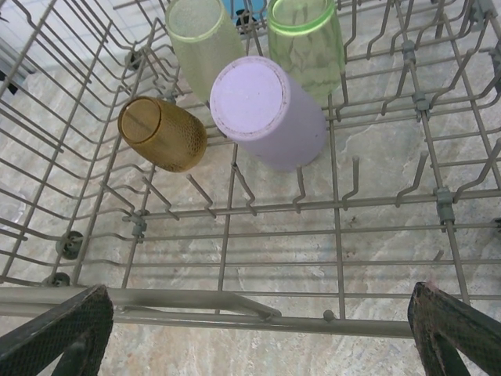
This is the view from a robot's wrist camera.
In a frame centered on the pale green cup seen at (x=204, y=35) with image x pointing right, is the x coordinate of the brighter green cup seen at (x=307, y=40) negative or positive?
positive
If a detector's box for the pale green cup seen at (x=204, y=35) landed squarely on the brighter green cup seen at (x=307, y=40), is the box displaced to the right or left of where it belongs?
right
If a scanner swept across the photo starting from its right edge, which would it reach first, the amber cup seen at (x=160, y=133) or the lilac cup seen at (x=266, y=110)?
the lilac cup
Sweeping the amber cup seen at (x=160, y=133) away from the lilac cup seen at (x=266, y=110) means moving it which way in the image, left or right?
left
